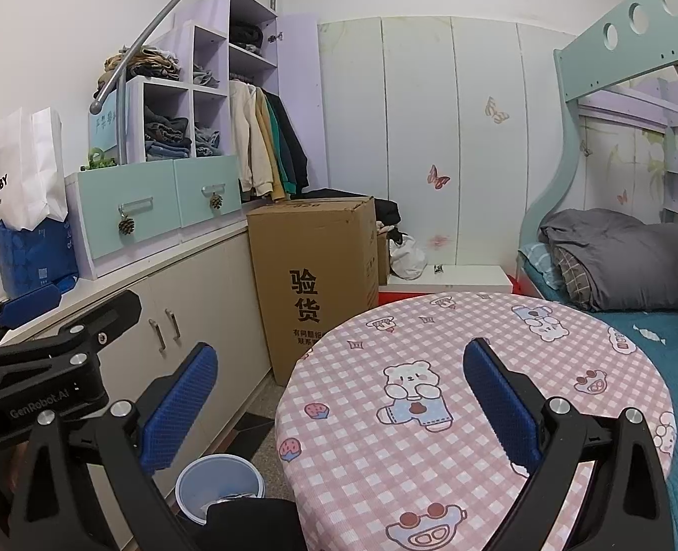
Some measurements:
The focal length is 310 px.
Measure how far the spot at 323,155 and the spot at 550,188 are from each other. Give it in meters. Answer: 1.29 m
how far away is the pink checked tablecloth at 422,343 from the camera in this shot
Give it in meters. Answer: 0.46 m
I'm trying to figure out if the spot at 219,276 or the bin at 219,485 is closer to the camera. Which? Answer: the bin at 219,485
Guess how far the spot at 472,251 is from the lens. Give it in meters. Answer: 1.63 m
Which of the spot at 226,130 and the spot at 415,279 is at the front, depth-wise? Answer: the spot at 226,130
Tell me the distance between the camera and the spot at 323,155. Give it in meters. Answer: 1.61 m
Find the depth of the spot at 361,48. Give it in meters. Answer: 1.38 m
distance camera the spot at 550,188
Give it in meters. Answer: 1.35 m
